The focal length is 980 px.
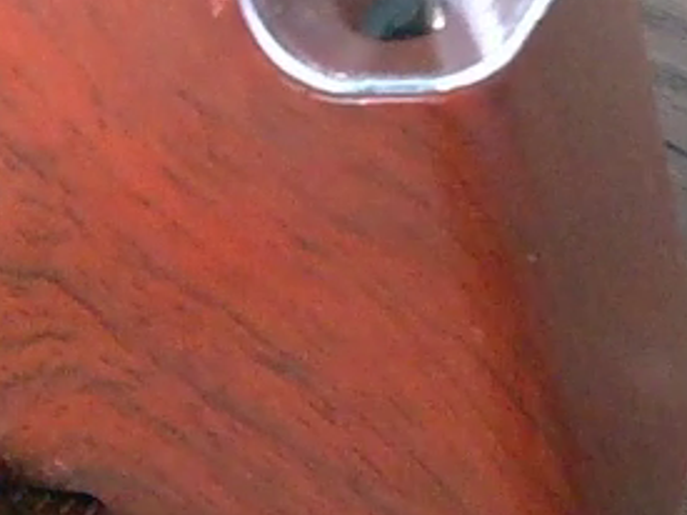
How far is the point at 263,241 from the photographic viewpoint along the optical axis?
7.8 cm

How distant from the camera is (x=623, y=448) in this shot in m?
0.095

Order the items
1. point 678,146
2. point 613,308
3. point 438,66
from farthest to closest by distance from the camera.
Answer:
point 678,146 → point 613,308 → point 438,66

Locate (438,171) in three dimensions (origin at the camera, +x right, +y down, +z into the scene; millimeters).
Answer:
(7, -6, 70)

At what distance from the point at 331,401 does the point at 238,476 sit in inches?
0.60

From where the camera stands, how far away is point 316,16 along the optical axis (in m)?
0.070

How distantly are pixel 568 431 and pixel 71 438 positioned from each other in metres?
0.049

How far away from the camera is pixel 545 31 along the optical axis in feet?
0.250

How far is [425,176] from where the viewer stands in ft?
0.231

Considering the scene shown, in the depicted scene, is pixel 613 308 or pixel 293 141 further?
pixel 613 308

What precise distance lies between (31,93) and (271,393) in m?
0.033

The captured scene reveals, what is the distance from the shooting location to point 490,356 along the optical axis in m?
0.077

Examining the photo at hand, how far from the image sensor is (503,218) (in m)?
0.073

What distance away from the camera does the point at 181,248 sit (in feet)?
0.267

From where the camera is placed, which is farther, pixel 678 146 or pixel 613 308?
pixel 678 146

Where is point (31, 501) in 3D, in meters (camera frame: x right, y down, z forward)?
(-0.034, 0.027, 0.109)

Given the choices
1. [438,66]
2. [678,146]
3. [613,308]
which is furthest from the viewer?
[678,146]

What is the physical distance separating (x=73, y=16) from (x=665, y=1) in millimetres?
135

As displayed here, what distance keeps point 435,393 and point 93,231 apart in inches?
1.26

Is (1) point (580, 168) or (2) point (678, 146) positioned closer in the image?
(1) point (580, 168)

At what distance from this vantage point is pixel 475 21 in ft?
0.234

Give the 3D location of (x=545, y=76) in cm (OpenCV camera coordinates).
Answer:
(1.6, -1.4, 7.7)

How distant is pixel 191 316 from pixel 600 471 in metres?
0.039
